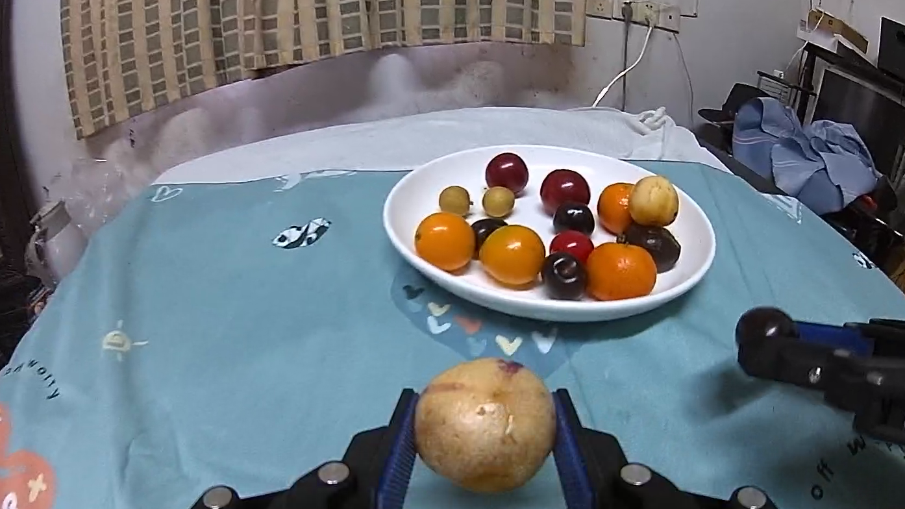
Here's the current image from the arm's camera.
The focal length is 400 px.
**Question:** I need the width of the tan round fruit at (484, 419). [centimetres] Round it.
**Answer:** around 4 centimetres

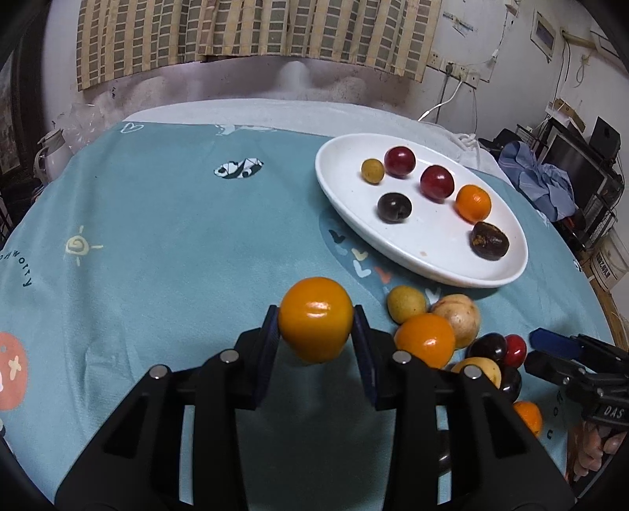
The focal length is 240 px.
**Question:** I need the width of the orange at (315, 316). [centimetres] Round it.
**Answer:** around 3 centimetres

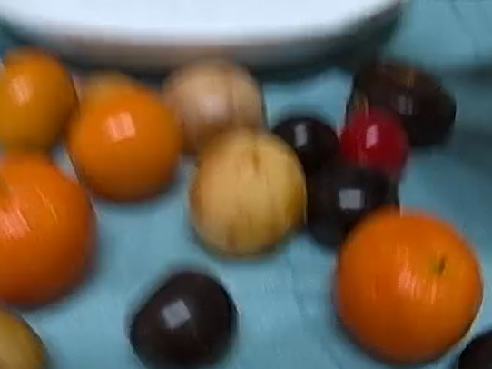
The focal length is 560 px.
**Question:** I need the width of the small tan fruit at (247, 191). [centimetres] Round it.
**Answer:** around 4 centimetres

